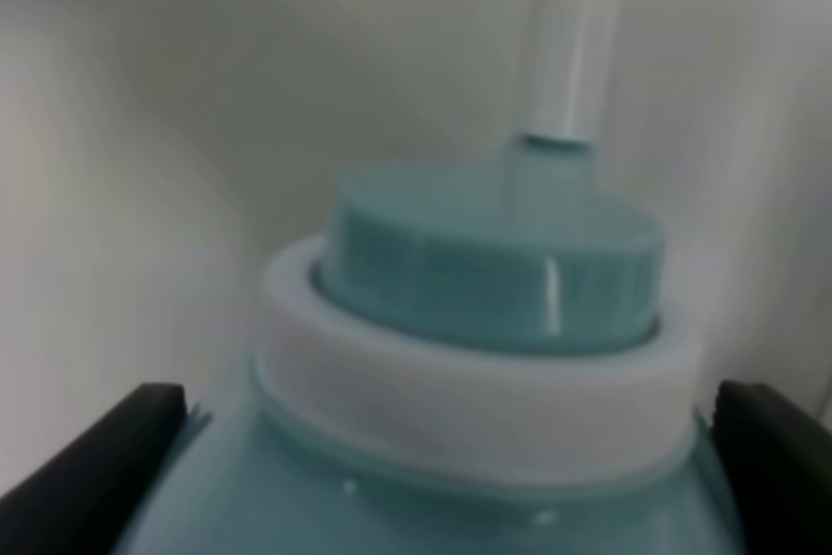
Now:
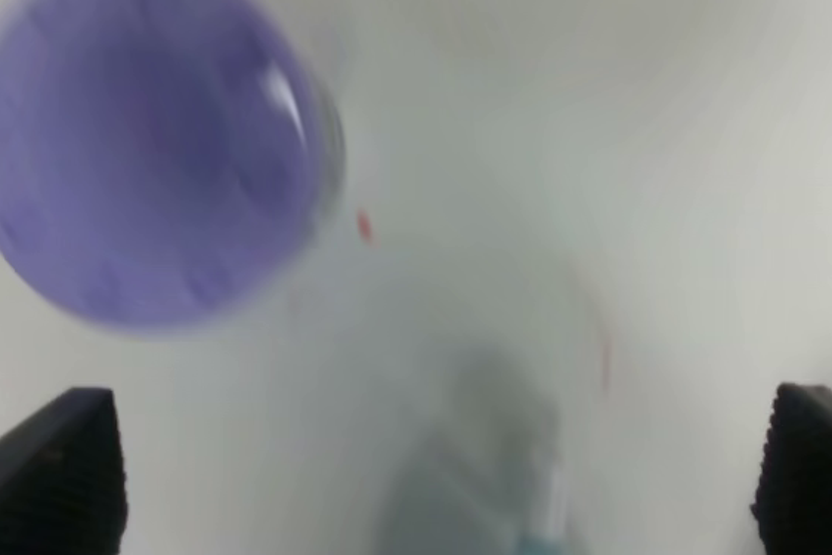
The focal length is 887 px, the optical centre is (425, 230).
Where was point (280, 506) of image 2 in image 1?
[134, 303]
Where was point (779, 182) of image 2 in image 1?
out of view
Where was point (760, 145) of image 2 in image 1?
out of view
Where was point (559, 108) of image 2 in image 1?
out of view
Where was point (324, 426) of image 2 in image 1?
[164, 192]
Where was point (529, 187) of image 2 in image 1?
out of view
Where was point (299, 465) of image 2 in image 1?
[145, 247]
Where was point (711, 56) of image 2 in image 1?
out of view
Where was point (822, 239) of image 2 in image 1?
out of view
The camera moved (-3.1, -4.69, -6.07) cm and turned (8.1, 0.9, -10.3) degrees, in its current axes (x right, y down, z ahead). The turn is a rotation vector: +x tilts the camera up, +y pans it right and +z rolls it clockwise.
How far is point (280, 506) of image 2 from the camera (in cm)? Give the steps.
Match in image 1: (134, 303)
Lens distortion: small
Corrected for the turn = (134, 303) rotated by (-8.1, -0.9, 10.3) degrees = (93, 375)
Disparity in x = 93 - 280 = -187 px
Pixels from centre = 93 - 425 = -332 px
Depth = (focal length × move right - pixels from centre × move ahead) / disparity = (887 × (-3.1) - (-332) × (-6.07)) / (-187) = (-2749.7 - 2015.24) / (-187) = -4764.94 / (-187) = 25.5 cm
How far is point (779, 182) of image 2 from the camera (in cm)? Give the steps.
Match in image 1: out of view, so can't triangulate
Estimated depth ≈ 23.0 cm
